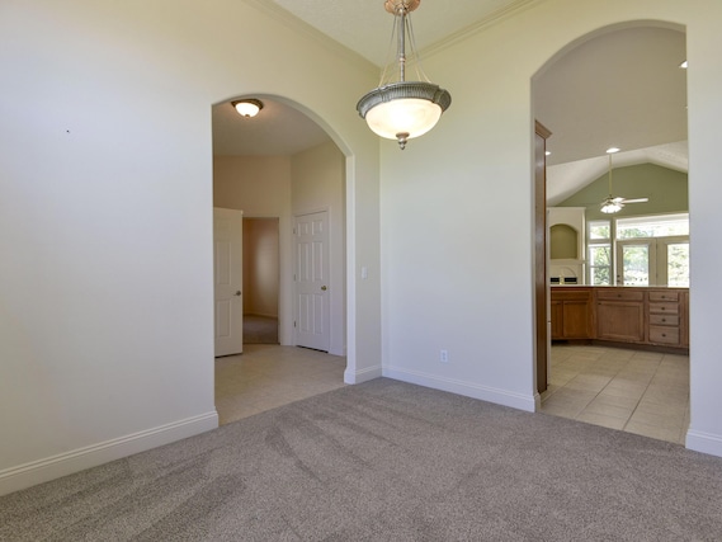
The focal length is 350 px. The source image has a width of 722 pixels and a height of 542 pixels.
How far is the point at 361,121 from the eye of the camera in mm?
3774

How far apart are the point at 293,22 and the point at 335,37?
445 millimetres

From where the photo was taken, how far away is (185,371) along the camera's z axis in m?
2.45

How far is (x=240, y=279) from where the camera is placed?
536cm

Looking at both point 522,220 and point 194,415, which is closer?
point 194,415

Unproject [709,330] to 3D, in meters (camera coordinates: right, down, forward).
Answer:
(2.17, 0.37, 2.34)

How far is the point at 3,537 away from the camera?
4.77ft

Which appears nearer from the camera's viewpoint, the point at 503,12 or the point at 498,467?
the point at 498,467

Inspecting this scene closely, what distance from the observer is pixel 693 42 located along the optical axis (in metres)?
2.38

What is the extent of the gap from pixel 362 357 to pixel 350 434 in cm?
131

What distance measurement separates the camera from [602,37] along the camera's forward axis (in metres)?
3.01

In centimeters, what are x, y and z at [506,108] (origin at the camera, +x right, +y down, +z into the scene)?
(125, -141, 314)

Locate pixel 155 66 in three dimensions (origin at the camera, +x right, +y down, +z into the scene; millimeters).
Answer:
(-1389, -1376, 2308)

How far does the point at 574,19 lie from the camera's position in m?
2.80

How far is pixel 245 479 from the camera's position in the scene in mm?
1931

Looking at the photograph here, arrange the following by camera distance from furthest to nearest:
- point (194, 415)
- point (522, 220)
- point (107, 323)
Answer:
point (522, 220), point (194, 415), point (107, 323)

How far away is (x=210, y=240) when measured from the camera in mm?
2576

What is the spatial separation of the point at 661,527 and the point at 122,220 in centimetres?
324

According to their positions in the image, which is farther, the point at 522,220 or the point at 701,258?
the point at 522,220

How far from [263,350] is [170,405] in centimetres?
306

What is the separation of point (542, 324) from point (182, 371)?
3183 mm

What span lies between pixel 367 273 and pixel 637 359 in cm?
402

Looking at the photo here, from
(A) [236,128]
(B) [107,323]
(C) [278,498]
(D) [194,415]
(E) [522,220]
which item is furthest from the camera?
(A) [236,128]
